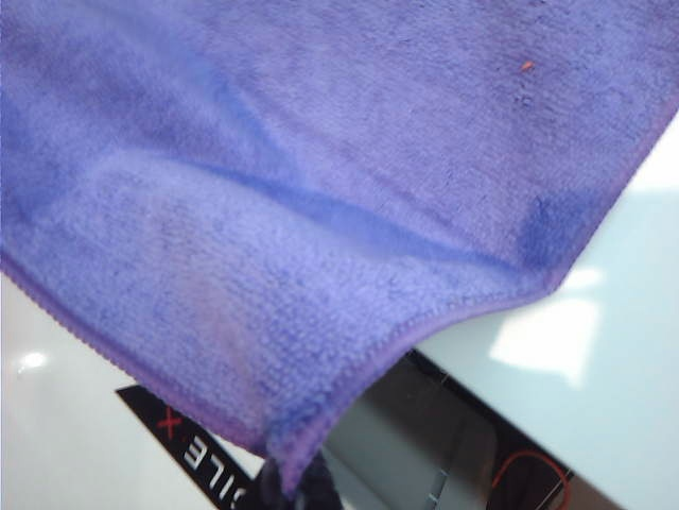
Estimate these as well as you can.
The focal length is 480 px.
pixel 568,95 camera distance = 16.2 centimetres
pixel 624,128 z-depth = 15.7 centimetres
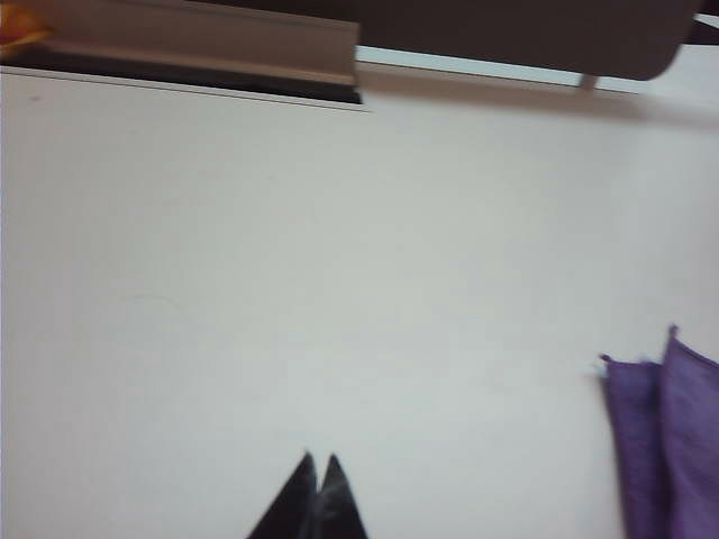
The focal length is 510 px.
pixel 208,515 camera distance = 19.5 centimetres
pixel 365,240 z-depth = 34.7 centimetres
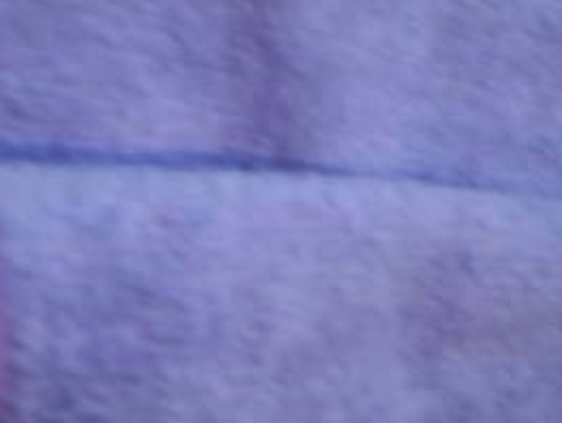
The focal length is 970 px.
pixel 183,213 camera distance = 13.8 centimetres
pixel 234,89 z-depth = 16.0 centimetres
